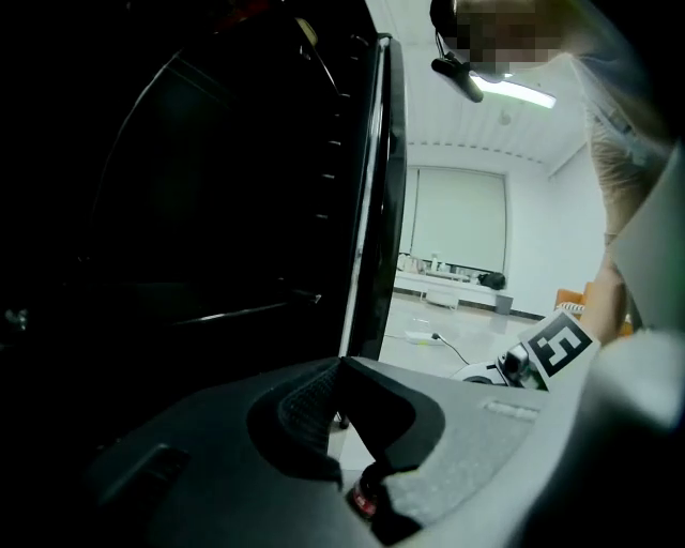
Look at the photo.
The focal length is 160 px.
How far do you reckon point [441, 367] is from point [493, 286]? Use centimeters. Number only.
275.8

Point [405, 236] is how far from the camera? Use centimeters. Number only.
305.3

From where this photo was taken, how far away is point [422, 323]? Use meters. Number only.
1.113

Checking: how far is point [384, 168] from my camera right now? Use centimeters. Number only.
23.4

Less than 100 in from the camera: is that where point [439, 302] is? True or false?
True.

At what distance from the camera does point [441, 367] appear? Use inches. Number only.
20.2

